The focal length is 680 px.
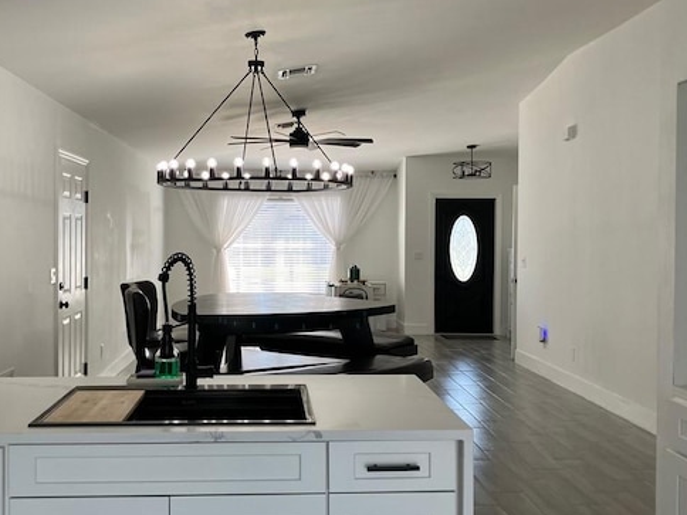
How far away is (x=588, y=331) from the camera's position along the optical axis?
223 inches

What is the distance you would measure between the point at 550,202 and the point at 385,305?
8.16 ft

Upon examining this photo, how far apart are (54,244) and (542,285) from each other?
14.5ft

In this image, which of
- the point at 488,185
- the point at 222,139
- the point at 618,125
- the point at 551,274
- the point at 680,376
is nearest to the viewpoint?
the point at 680,376

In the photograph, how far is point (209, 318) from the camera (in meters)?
4.19

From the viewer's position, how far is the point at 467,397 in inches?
228

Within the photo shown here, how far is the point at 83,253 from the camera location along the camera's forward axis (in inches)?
238

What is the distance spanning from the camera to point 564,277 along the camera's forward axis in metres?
6.16

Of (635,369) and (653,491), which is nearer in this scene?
(653,491)

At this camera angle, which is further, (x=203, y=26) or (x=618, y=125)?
(x=618, y=125)

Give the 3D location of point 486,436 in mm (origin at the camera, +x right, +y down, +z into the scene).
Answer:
(948, 1195, 4631)

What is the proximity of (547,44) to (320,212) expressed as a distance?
20.2 ft

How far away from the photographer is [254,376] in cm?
259

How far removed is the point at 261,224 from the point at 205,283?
131 centimetres

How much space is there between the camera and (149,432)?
5.59 feet

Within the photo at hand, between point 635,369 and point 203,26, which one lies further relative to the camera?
point 635,369

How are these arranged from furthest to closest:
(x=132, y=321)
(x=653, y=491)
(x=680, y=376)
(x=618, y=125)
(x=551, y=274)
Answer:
(x=551, y=274), (x=618, y=125), (x=132, y=321), (x=653, y=491), (x=680, y=376)

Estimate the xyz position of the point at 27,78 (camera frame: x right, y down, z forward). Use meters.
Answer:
(-2.17, -1.23, 4.58)

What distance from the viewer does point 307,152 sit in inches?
350

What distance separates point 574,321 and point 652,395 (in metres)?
1.34

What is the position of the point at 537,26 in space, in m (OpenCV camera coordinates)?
(1.30, -1.55, 4.69)

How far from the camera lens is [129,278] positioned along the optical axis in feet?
26.9

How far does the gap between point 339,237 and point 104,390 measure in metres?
8.89
